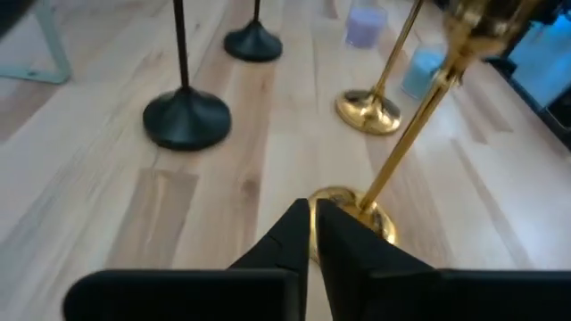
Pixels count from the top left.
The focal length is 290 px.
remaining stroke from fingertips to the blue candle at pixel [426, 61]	23.6 cm
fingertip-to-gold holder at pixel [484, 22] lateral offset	Right 4.9 cm
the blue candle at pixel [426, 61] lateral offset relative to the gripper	Right 14.1 cm
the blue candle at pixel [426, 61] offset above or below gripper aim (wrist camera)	Up 5.4 cm
